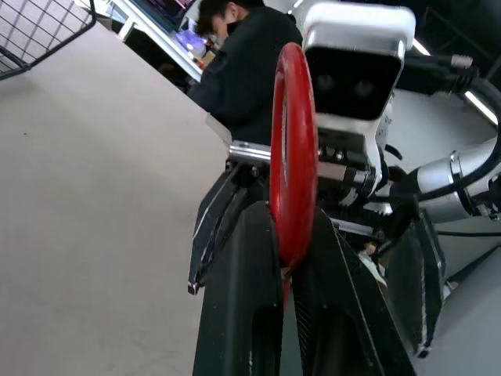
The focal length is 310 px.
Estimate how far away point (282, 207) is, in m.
0.066
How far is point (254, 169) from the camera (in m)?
0.153
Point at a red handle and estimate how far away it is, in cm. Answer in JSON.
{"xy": [294, 139], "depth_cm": 6.1}
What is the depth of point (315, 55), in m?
0.126
